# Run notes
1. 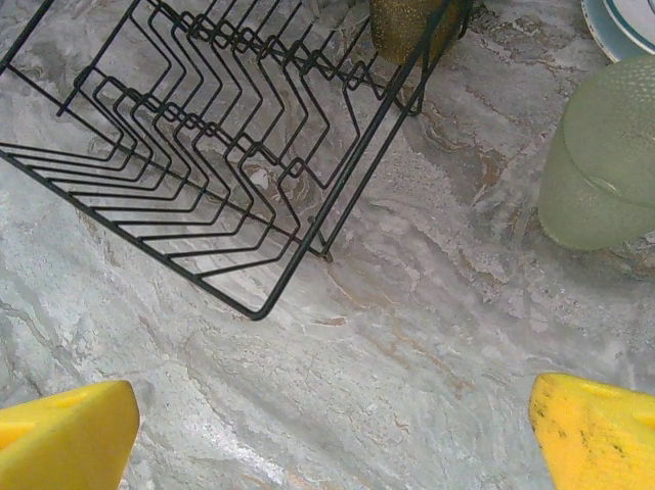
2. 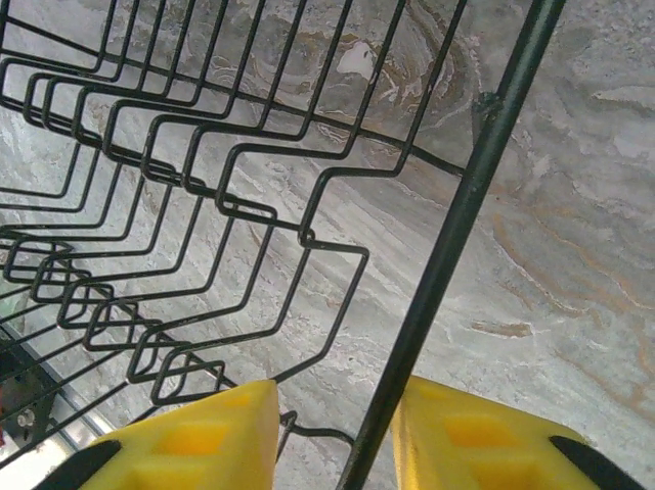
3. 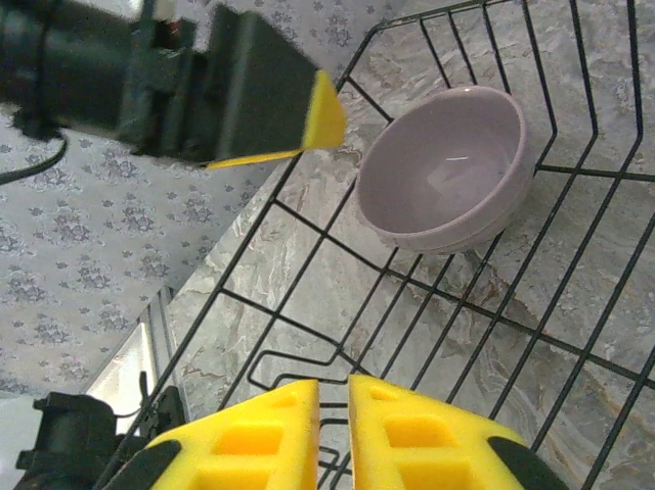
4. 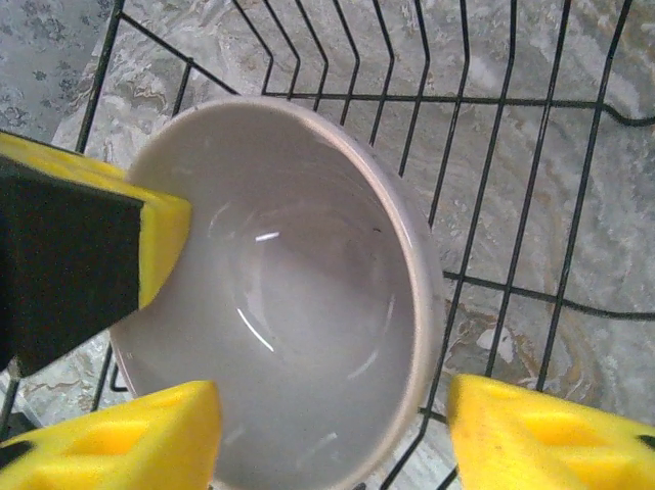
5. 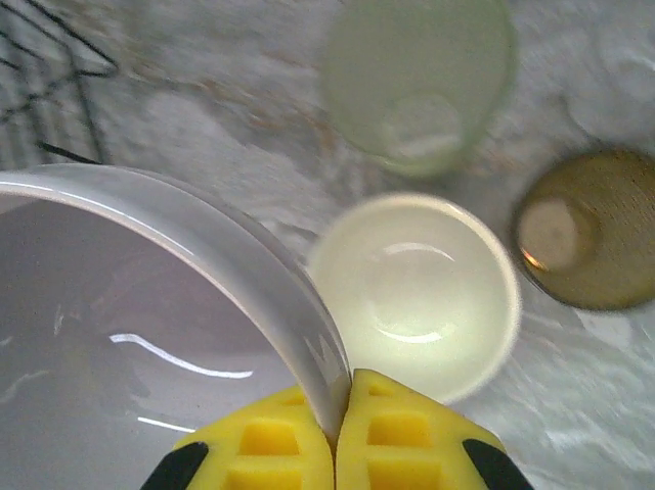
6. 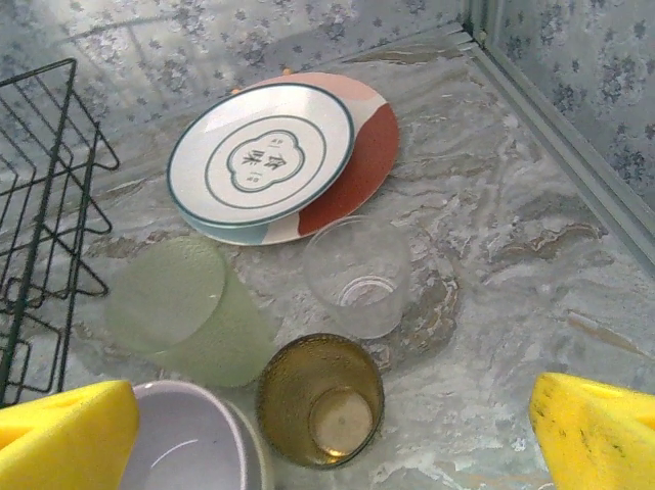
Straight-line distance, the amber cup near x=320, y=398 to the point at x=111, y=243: 29.4 centimeters.
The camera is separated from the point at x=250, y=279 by 37.2 centimeters.
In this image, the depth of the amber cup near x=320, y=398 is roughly 29.5 centimeters.
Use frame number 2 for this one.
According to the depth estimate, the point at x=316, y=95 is 21.5 centimeters from the camera.
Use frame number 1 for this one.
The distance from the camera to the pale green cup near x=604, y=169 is 18.2 centimeters.
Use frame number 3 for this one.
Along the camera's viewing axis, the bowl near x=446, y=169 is 29.7 centimeters out.
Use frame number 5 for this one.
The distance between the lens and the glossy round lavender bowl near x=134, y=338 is 13.4 centimeters.
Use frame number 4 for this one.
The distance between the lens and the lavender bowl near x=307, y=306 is 15.7 centimeters.
